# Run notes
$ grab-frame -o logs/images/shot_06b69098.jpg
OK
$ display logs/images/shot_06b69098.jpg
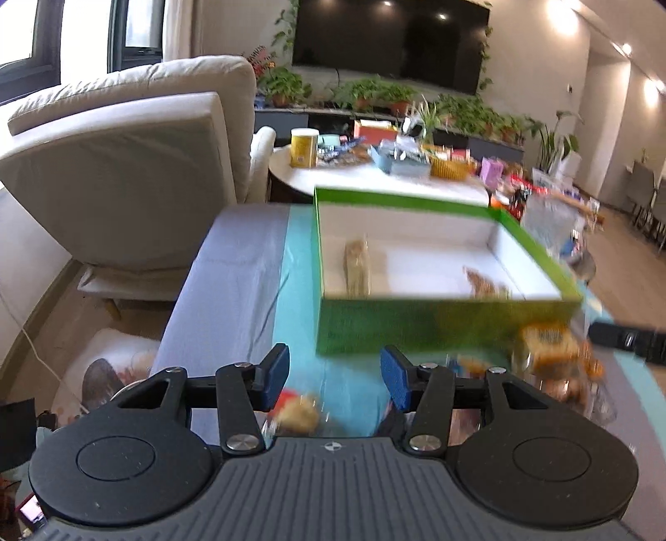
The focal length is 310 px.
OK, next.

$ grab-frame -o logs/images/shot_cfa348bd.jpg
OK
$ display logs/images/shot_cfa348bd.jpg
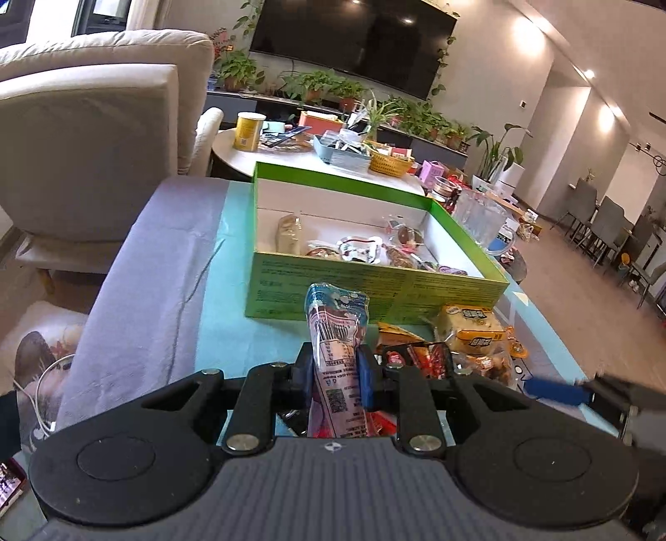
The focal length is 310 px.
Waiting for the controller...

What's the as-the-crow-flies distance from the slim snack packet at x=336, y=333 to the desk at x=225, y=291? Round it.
0.17 metres

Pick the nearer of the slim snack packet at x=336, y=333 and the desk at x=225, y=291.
the slim snack packet

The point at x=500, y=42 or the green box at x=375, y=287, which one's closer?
the green box at x=375, y=287

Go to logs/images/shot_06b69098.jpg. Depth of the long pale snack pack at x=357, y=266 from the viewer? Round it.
0.34 metres

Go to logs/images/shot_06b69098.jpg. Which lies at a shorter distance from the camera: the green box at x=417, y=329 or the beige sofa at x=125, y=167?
the green box

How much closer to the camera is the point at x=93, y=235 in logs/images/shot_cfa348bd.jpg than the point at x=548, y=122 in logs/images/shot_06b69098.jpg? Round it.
1.66 metres

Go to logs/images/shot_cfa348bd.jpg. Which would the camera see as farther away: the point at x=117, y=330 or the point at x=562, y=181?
the point at x=562, y=181

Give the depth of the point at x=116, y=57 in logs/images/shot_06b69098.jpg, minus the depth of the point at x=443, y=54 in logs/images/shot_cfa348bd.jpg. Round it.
-1.05 metres

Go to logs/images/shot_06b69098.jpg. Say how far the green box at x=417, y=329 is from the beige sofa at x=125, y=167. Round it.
0.52 metres

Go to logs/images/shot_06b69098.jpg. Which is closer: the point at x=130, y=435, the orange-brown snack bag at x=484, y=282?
the point at x=130, y=435

